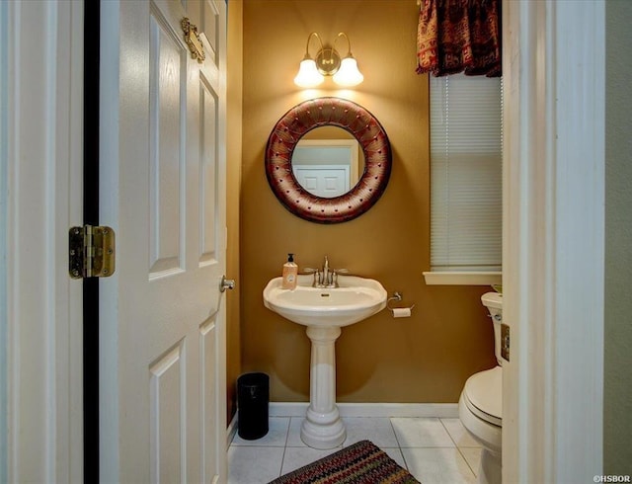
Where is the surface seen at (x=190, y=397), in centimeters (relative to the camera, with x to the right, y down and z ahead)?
(-36, 45, 92)

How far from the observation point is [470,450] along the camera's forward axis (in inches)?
62.9

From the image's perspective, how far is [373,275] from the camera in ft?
6.23

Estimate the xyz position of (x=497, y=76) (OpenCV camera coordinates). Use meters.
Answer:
(1.07, -0.98, 1.88)

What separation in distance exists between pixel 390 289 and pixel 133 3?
1685mm

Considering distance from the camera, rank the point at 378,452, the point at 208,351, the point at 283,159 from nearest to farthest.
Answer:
1. the point at 208,351
2. the point at 378,452
3. the point at 283,159

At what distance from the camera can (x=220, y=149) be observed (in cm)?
118

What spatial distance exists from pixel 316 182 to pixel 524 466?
1.60m

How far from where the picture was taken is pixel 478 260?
75.0 inches

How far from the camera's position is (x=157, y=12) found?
73 cm

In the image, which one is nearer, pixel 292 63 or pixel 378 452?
pixel 378 452

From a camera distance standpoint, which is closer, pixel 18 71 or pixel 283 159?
pixel 18 71

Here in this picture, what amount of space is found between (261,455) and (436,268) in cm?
138

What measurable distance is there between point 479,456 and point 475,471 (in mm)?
128

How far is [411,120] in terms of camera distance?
190 centimetres

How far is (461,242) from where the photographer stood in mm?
1913

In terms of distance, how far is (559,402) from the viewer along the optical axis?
1.46 ft

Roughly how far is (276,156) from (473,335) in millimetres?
1581

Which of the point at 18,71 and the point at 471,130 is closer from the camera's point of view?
the point at 18,71

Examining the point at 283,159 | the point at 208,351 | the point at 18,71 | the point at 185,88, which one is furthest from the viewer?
the point at 283,159

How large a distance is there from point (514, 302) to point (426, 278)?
1420 mm

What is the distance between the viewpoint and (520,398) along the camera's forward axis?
1.62ft

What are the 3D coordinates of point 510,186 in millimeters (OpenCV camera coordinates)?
(321, -92, 526)
